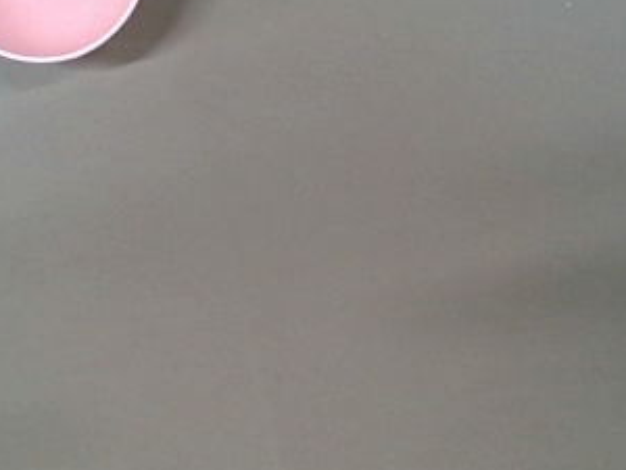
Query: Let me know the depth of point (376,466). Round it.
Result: approximately 58 cm
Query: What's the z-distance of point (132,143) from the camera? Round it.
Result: approximately 53 cm
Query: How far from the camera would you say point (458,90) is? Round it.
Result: approximately 52 cm
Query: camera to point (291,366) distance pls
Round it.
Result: approximately 56 cm
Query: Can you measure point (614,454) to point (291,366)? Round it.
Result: approximately 23 cm
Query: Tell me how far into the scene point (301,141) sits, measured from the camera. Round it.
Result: approximately 53 cm
